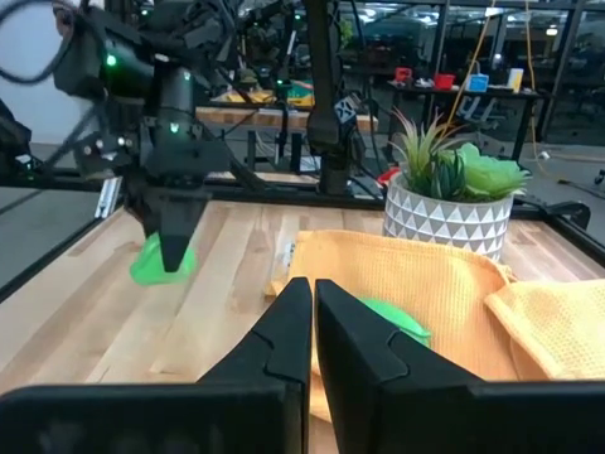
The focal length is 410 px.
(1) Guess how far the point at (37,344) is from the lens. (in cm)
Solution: 36.1 cm
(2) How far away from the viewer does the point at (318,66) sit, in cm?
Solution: 61.6 cm
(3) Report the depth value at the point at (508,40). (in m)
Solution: 3.618 m
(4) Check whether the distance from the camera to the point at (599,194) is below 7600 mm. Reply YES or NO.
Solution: YES
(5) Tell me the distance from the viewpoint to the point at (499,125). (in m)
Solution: 3.771 m
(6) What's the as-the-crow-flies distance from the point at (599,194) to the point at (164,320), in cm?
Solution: 394.4 cm
